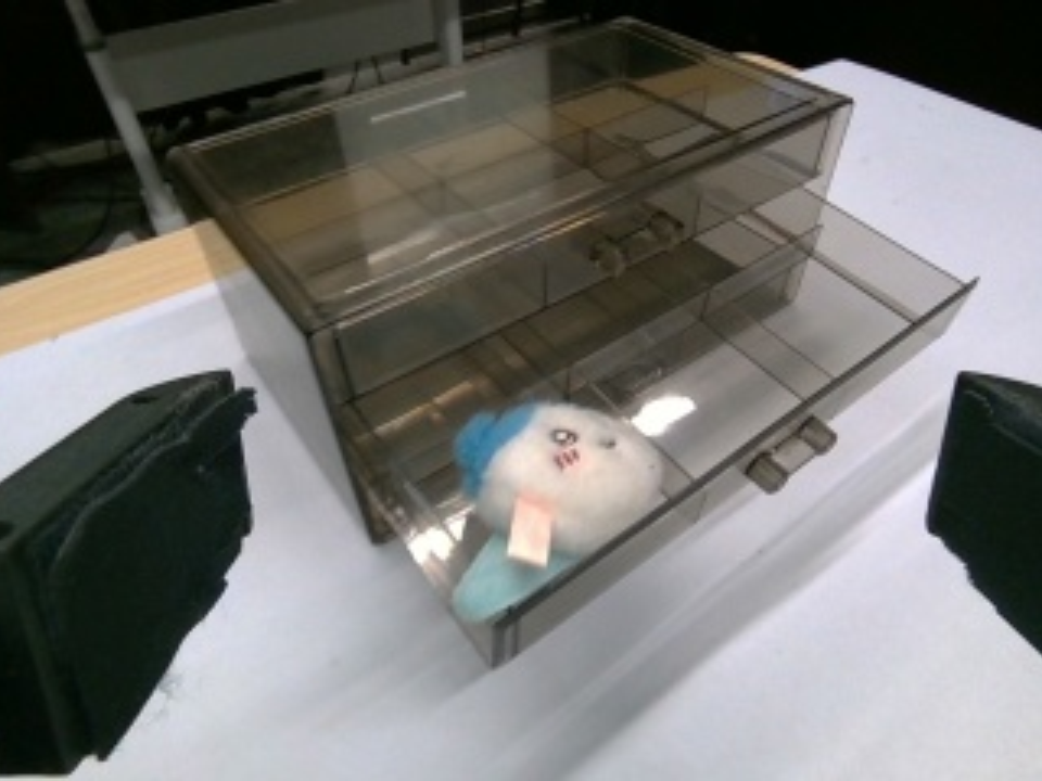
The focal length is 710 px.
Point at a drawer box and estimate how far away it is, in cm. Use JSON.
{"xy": [538, 226], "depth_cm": 22.0}
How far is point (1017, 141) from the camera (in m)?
0.468
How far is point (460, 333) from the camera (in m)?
0.223
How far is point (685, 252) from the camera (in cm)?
27.9
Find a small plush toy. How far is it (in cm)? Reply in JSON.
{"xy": [558, 463], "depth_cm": 18.8}
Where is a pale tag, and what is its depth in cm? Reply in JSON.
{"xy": [532, 519], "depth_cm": 17.8}
